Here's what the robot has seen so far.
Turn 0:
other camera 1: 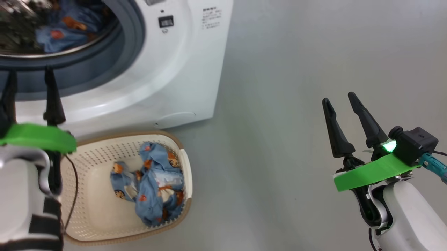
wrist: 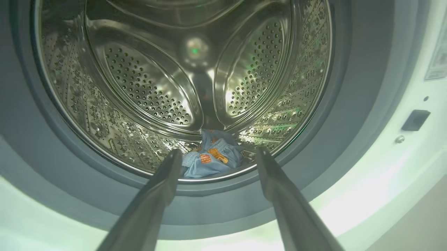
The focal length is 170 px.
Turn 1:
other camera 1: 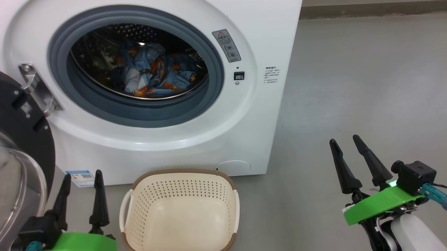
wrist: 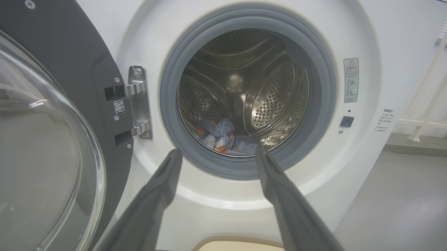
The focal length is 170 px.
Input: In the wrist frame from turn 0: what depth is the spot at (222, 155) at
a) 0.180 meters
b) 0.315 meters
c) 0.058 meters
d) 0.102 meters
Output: b
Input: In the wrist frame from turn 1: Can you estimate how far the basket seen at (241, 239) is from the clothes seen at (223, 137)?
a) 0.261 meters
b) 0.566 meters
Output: a
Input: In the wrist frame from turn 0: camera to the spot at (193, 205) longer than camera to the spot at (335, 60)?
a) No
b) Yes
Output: b
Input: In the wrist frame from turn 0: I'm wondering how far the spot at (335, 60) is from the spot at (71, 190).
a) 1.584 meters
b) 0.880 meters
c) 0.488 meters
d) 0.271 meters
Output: d
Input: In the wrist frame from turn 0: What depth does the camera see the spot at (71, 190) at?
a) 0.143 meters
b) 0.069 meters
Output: a
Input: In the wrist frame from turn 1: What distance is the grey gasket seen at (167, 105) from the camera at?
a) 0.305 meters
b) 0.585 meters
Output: a
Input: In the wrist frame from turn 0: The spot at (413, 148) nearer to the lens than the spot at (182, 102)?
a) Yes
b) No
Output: a
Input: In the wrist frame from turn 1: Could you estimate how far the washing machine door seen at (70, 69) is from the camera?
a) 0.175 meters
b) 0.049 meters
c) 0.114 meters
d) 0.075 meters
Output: a
